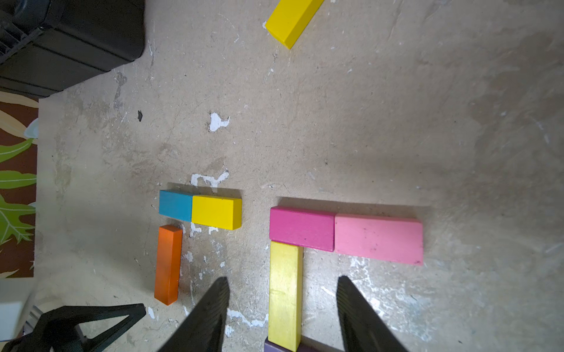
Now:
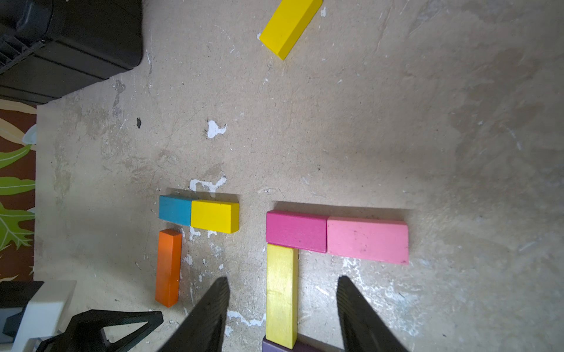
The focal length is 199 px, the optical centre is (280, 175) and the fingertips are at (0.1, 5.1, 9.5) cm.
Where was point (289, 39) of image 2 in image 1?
[297, 26]
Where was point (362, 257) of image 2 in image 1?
[371, 257]
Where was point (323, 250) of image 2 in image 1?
[330, 249]
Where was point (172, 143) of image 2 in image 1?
[174, 136]
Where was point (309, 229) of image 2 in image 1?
[315, 226]
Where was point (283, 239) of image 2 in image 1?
[287, 236]
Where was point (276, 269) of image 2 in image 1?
[279, 267]
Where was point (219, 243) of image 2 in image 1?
[220, 240]
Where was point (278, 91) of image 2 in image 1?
[284, 81]
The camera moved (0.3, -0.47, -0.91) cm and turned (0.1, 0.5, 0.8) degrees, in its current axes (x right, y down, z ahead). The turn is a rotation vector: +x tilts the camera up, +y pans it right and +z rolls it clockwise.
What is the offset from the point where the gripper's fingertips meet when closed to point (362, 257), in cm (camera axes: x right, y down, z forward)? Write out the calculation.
In image 1: (371, 257)
Lens distortion: small
Corrected for the turn = (371, 257) rotated by (-0.1, -0.5, -0.8) degrees = (370, 256)
Parallax in x = 370 - 362 = 8 px, too small to triangulate
Depth by eye ~ 16.1 cm
Right of the camera ~ 6.7 cm
Down from the camera ~ 6.2 cm
From the fingertips = (right, down, depth) - fingertips = (6.7, 6.2, 16.1) - (0.1, 5.1, 9.5) = (6.6, 1.1, 6.6) cm
Would the fingertips close on that exact spot? no
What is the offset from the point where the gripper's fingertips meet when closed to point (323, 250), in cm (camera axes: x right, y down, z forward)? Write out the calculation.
In image 1: (330, 249)
Lens distortion: small
Corrected for the turn = (330, 249) rotated by (-0.1, -0.5, -0.8) degrees = (329, 249)
Parallax in x = 329 - 323 = 6 px, too small to triangulate
Depth by eye ~ 17.3 cm
Right of the camera ~ 3.7 cm
Down from the camera ~ 6.1 cm
From the fingertips = (right, down, depth) - fingertips = (3.7, 6.1, 17.3) - (0.1, 5.1, 9.5) = (3.6, 1.0, 7.8) cm
Would the fingertips close on that exact spot? no
